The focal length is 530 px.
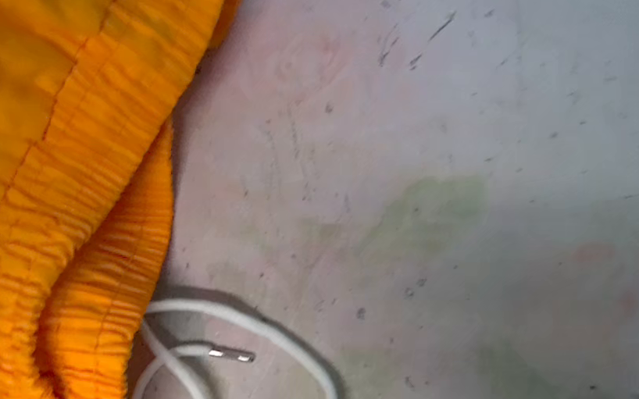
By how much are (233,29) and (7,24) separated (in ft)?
0.339

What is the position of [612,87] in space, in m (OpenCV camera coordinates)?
(0.102, -0.034, 0.212)

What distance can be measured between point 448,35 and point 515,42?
1.03 inches

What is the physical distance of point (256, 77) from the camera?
0.261 meters

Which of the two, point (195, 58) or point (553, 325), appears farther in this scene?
point (195, 58)

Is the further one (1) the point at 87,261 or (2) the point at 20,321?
(1) the point at 87,261

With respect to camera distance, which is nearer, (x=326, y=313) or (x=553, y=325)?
(x=553, y=325)

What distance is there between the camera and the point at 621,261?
0.619 ft

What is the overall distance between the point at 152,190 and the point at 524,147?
6.07 inches

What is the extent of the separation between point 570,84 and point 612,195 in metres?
0.043

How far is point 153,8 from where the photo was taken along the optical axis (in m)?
0.230

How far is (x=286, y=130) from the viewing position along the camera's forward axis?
246 millimetres

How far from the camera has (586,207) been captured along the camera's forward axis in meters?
0.199

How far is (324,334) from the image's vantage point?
0.679ft

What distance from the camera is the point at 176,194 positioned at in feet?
0.822

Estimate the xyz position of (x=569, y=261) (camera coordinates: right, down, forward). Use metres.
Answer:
(0.085, 0.022, 0.193)

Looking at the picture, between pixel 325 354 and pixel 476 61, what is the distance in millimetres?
124

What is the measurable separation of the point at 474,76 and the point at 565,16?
1.44 inches

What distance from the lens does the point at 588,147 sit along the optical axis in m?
0.206

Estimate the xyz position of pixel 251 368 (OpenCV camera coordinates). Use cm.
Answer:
(-2.9, 6.6, 21.0)

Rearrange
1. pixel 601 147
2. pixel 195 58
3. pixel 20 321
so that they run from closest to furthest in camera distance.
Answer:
pixel 20 321 → pixel 601 147 → pixel 195 58

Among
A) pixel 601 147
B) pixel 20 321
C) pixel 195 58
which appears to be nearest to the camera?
pixel 20 321

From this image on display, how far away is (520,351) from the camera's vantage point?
7.32 inches
